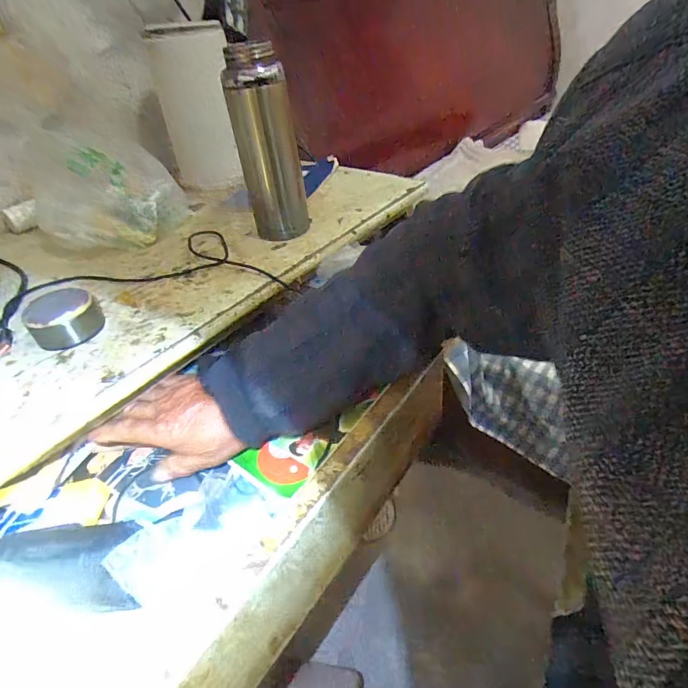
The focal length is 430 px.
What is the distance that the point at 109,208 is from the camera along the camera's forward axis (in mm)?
560

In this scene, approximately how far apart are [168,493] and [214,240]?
33.9 centimetres

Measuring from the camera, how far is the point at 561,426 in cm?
82.7

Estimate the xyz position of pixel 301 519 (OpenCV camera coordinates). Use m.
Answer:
(-0.031, 0.129, 0.313)

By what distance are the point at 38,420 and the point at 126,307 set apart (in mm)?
159

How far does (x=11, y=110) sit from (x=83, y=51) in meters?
0.150

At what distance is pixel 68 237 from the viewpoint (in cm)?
56.8

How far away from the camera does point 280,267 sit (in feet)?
1.685

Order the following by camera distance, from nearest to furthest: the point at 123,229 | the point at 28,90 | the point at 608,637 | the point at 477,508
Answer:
the point at 608,637 < the point at 123,229 < the point at 28,90 < the point at 477,508

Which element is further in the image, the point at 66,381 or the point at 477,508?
the point at 477,508

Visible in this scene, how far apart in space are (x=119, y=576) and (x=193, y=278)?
0.315m

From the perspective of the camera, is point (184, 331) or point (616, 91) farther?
point (184, 331)

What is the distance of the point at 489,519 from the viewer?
3.377 feet

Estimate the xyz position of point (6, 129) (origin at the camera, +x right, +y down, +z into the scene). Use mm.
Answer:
(-516, -329, 650)

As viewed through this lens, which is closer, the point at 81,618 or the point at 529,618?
the point at 81,618

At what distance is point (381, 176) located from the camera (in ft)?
2.350

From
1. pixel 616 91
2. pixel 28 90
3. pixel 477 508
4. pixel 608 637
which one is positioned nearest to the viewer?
pixel 616 91

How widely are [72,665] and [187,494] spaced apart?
146 millimetres

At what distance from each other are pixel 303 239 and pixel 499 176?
299 millimetres

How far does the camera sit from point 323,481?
33.6 cm

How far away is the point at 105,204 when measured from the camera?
1.825 ft

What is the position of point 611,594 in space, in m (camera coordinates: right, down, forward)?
(0.245, 0.229, 0.389)

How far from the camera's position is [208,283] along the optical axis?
500 millimetres
